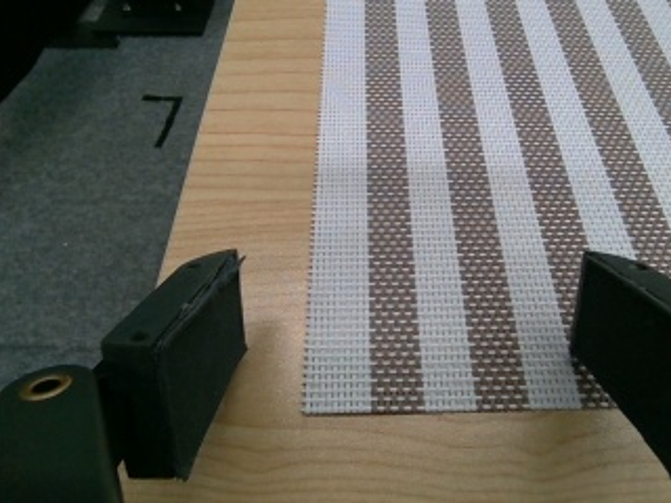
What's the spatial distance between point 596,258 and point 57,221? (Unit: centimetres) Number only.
104.4
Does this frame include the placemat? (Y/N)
Y
